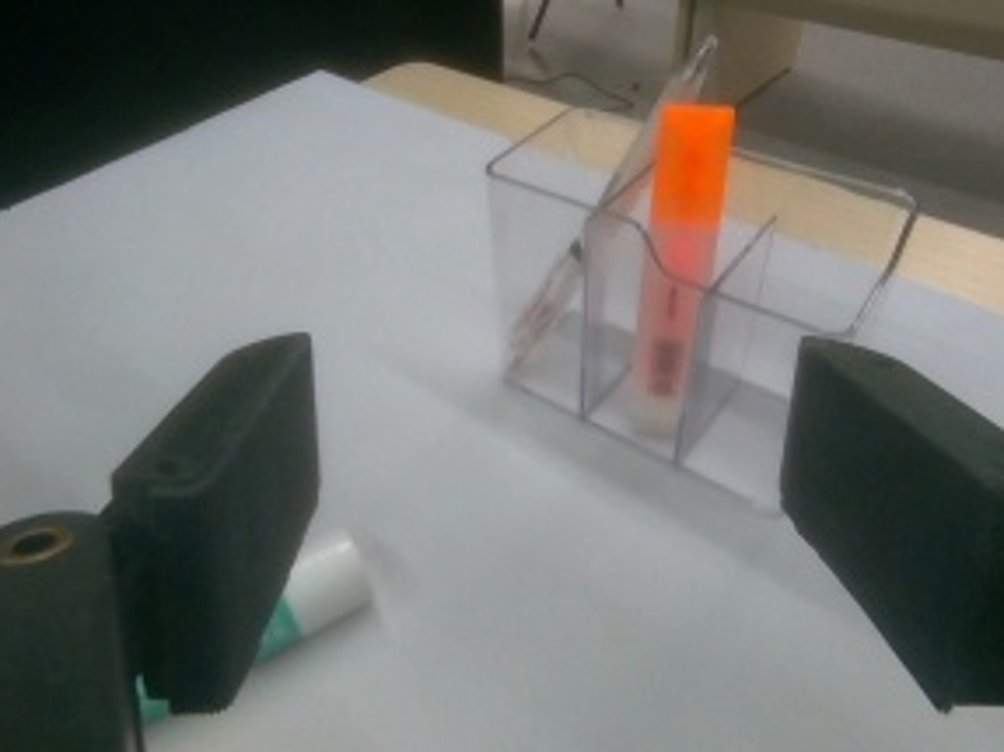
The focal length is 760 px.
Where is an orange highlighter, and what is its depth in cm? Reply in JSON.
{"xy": [697, 131], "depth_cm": 25.3}
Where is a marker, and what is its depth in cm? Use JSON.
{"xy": [327, 592], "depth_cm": 23.3}
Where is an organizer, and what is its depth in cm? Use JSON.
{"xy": [813, 229], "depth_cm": 25.3}
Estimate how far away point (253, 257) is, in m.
0.406
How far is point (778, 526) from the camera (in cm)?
26.6
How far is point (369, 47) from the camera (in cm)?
139.5
